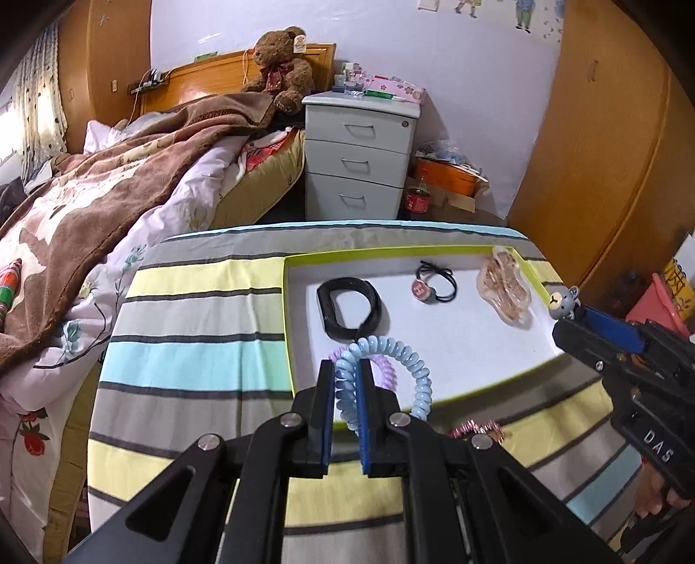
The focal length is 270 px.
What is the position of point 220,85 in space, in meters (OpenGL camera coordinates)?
(-0.705, 1.223, -1.039)

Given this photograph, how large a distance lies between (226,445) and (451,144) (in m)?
1.377

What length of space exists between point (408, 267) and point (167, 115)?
167.0 cm

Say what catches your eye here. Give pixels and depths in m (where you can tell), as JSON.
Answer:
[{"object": "brown blanket", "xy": [87, 208]}, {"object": "bear-charm hair tie", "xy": [562, 301]}, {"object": "pink-gold chain", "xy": [477, 429]}, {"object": "wooden wardrobe", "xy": [608, 152]}, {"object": "blue spiral hair tie", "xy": [416, 368]}, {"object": "striped cloth", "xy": [195, 360], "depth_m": 0.194}]

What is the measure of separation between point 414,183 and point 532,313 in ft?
2.986

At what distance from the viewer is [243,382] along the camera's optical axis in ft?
0.616

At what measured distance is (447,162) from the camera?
104.6cm

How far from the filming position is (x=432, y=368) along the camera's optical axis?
207mm

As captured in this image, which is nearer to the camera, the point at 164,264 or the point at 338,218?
the point at 164,264

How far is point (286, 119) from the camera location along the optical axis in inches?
33.54

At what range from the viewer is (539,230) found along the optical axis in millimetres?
856

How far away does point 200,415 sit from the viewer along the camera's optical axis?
16.5 centimetres

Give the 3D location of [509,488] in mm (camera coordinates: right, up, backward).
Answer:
(43, -49, -46)

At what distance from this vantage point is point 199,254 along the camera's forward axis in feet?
0.911

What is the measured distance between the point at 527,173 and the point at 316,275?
1363 mm

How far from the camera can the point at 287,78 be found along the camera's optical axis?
0.744m

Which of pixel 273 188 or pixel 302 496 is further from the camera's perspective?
pixel 273 188

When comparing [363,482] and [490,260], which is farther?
[490,260]
